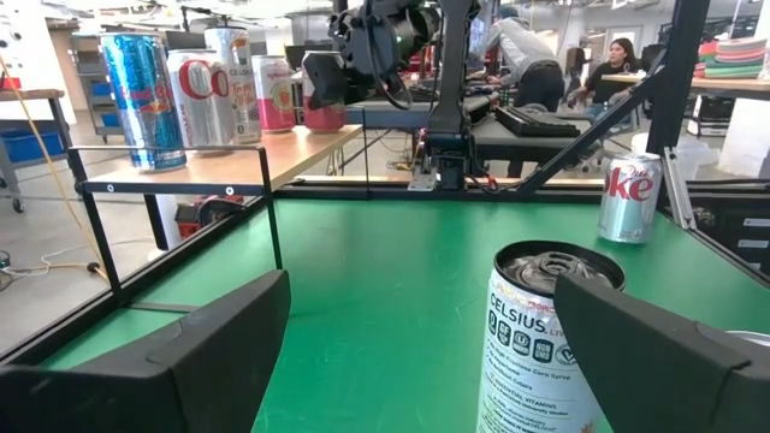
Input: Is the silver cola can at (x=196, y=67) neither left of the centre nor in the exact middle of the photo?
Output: no
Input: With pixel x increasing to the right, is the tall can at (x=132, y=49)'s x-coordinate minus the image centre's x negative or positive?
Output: negative
